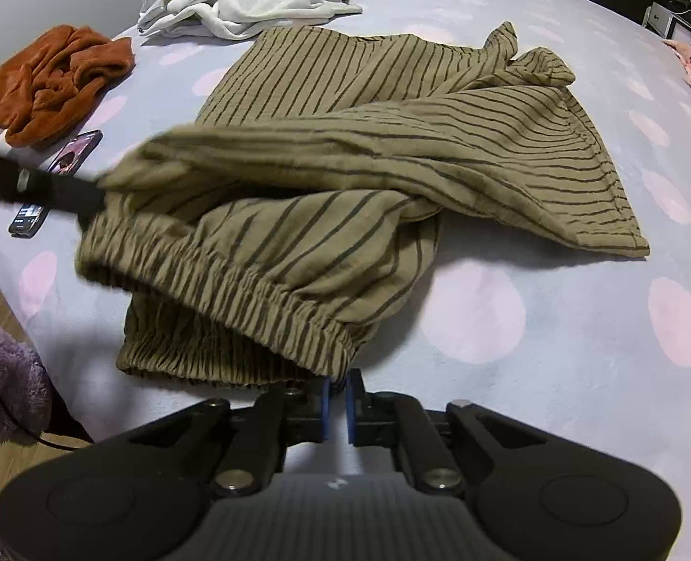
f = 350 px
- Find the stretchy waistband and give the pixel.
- (232, 277)
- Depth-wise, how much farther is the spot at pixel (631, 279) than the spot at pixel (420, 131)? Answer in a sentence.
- Depth difference is 3.8 centimetres.
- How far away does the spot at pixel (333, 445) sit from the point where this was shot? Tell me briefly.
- Roughly 17.1 centimetres from the viewpoint.
